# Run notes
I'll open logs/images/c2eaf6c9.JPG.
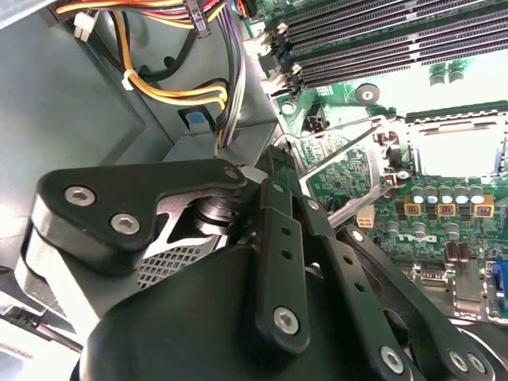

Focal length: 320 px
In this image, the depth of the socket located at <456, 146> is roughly 0.153 m.
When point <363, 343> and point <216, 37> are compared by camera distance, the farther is point <216, 37>.
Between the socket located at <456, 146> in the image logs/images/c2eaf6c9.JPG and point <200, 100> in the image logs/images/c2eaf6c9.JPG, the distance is 0.126 m.
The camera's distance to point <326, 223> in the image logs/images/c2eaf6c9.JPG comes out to 0.121 m.
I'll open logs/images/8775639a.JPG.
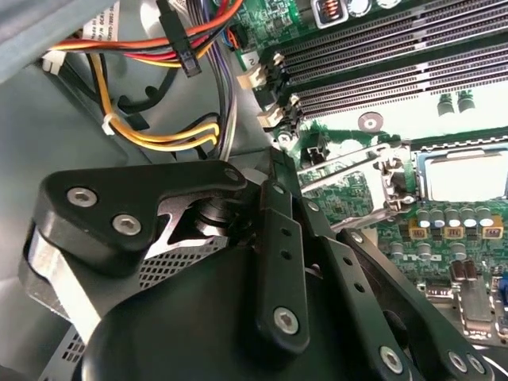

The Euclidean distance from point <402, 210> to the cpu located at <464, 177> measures 0.039 m.
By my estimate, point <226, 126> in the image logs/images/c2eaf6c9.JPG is 0.187 m from the camera.
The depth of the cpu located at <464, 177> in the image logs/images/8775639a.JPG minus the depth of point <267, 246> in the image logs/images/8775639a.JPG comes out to 0.065 m.
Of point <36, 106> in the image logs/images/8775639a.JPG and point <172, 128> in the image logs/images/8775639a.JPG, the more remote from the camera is point <172, 128> in the image logs/images/8775639a.JPG.
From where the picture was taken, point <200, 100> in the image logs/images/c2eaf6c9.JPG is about 0.144 m away.
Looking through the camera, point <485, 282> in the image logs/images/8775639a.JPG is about 0.218 m away.
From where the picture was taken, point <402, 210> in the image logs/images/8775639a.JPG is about 0.180 m away.
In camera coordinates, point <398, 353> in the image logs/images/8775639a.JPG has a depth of 0.068 m.
